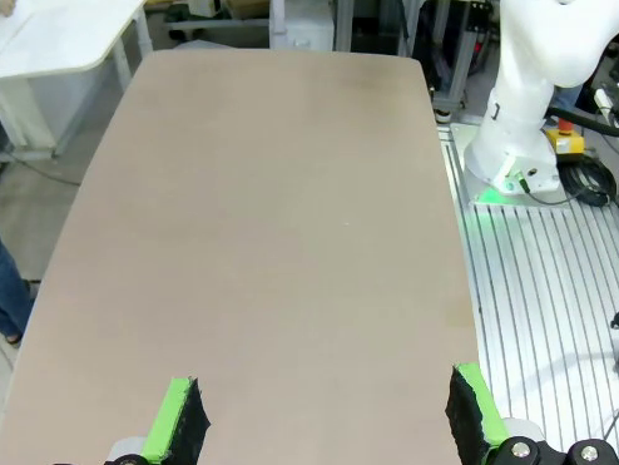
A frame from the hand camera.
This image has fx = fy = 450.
- what is distance of the white side table at [65, 26] to the camera
- about 106.7 cm
- Let me know the depth of the surface at [203, 460].
- about 44.9 cm
- Which is farther away in this picture, the surface at [582, 167] or the surface at [594, 436]?
- the surface at [582, 167]
- Looking at this photo, what's the depth of the surface at [77, 236]?
- about 62.6 cm
- I want to know how far the surface at [254, 35] is from the camera.
- about 256.4 cm
- I need to know if the surface at [133, 5] is closer than 300 cm to the camera.
- yes
